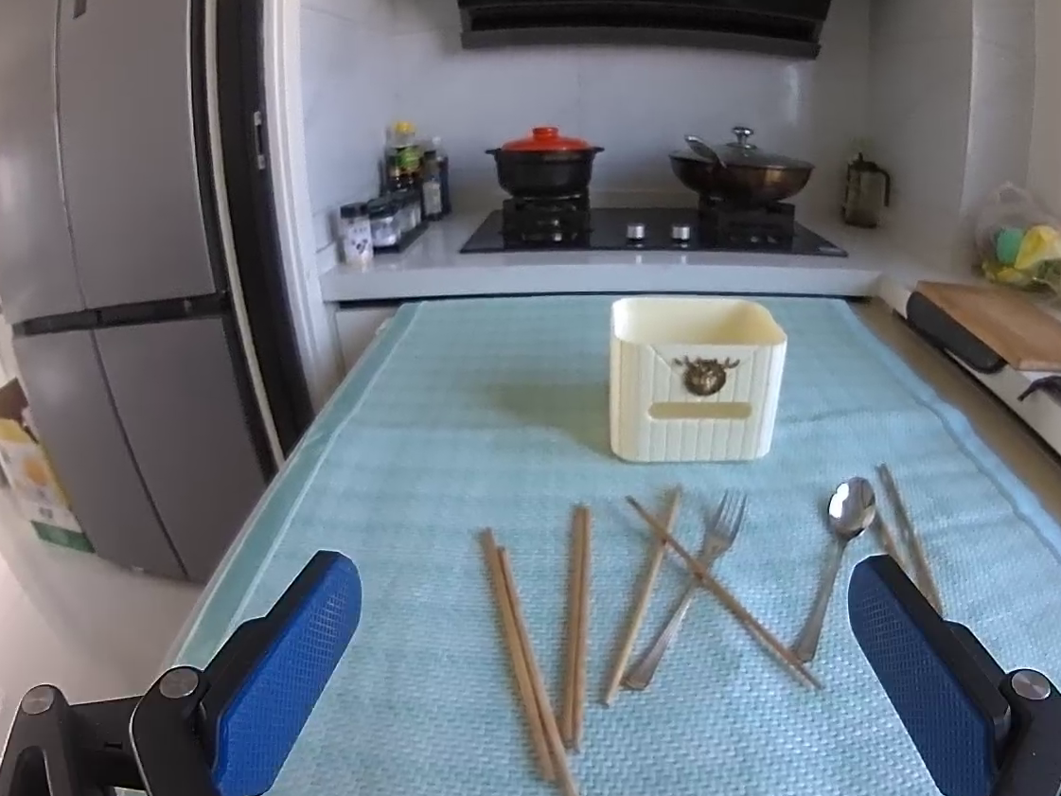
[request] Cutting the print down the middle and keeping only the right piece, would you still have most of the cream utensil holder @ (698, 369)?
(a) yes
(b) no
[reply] (a)
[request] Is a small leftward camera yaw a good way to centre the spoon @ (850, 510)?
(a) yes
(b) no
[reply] (b)
